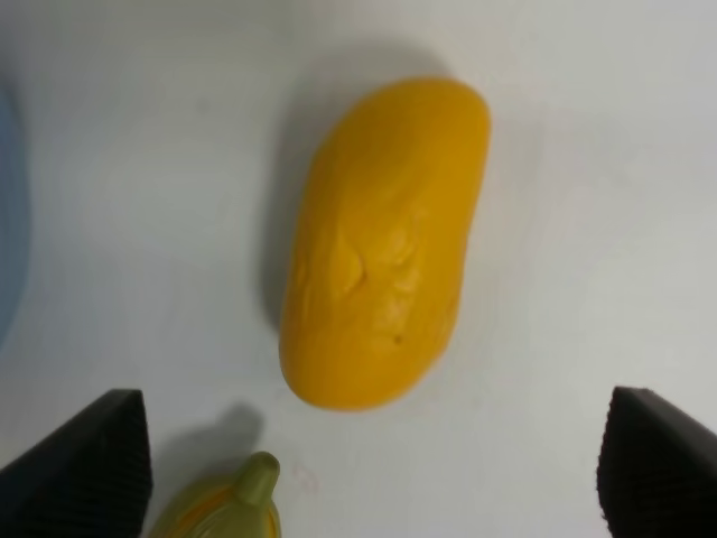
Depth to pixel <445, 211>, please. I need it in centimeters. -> 20.5 cm or so.
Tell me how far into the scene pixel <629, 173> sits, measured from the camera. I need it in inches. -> Estimated at 10.1 in.
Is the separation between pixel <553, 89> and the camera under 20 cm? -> No.
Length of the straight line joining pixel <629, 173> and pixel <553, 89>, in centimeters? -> They're about 4.2 cm apart.
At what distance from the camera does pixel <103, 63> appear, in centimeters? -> It's roughly 25.6 cm from the lens.
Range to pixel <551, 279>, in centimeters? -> Looks like 26.4 cm.
